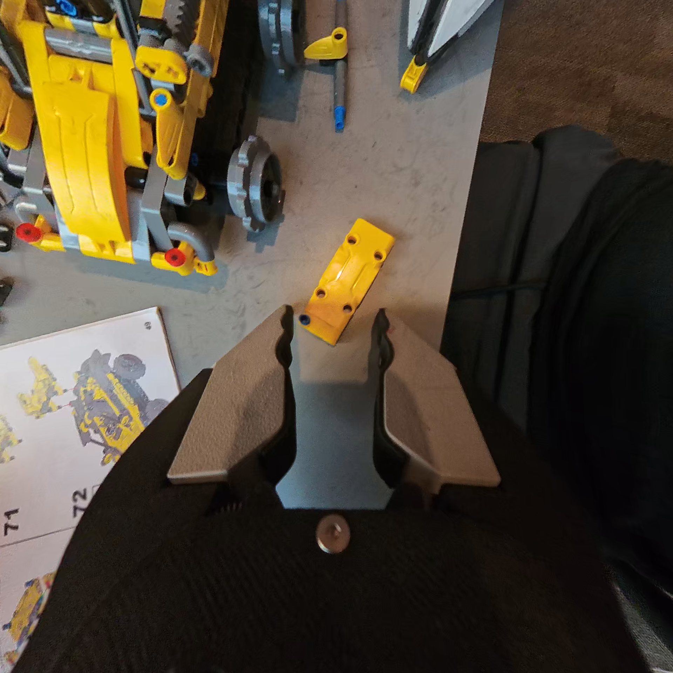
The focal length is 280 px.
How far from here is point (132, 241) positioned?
0.408 ft

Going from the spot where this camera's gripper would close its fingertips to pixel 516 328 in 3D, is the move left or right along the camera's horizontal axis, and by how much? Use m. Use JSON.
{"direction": "right", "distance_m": 0.150}

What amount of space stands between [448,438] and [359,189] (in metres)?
0.137

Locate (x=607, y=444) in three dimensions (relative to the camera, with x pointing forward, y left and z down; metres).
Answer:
(0.193, -0.185, 0.074)

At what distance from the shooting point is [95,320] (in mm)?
154

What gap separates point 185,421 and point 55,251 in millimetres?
153

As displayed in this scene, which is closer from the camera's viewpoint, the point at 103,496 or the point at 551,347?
the point at 103,496

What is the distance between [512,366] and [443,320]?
0.404 ft

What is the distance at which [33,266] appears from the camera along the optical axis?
0.153 m

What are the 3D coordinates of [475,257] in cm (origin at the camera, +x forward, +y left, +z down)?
(26.2, -12.9, -7.4)

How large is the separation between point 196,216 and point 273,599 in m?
0.167

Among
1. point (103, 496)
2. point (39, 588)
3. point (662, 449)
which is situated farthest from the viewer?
point (662, 449)

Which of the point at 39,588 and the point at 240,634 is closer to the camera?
the point at 240,634

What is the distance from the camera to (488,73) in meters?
0.155

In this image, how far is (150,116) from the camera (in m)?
0.108

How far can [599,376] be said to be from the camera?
195mm

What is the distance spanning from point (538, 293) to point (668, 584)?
0.744ft

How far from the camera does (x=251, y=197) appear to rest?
0.404ft

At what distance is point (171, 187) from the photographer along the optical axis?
11.6cm

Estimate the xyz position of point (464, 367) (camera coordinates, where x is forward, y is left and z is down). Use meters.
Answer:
(0.258, -0.117, 0.029)

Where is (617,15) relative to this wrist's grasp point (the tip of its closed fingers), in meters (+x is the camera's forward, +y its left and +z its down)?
(0.684, -0.832, -0.935)

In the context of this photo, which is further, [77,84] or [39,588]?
[39,588]

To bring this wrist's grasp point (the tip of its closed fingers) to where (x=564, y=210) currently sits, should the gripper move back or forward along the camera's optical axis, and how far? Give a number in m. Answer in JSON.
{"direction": "forward", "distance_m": 0.090}

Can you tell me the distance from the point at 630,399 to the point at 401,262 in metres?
0.174

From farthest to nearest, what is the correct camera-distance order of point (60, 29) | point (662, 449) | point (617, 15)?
point (617, 15)
point (662, 449)
point (60, 29)

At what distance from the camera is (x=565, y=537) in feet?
0.174

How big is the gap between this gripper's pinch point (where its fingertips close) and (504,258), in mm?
187
